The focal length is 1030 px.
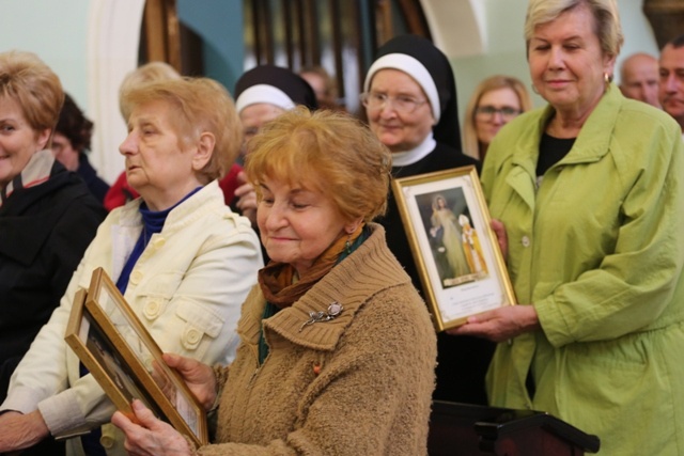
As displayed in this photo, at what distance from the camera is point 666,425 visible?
3.19m

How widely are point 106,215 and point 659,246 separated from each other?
72.7 inches

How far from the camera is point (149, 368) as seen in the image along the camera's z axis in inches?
103

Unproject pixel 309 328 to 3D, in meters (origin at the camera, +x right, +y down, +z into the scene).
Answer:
(-0.07, 0.23, 2.32)

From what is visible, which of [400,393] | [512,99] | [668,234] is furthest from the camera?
[512,99]

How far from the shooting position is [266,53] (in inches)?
316

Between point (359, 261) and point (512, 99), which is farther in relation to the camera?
point (512, 99)

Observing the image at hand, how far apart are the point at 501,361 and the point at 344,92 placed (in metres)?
5.16

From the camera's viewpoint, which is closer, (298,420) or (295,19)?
(298,420)

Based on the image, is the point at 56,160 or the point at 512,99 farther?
the point at 512,99

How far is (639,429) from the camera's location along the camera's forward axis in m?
3.19

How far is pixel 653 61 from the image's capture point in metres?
6.33

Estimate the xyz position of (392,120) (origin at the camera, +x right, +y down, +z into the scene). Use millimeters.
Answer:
(191, -406, 3867)

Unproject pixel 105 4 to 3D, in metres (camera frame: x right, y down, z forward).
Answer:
(-1.28, -1.21, 5.56)

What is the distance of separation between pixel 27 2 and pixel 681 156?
351 centimetres

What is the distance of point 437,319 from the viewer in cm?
328

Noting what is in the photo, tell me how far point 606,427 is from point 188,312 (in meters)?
1.35

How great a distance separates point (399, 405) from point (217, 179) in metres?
1.25

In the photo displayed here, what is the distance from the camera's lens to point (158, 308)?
292 centimetres

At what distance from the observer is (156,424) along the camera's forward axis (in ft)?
7.52

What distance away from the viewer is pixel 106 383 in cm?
234

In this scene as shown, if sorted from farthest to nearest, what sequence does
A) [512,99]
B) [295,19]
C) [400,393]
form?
[295,19] → [512,99] → [400,393]

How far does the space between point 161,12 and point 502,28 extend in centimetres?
319
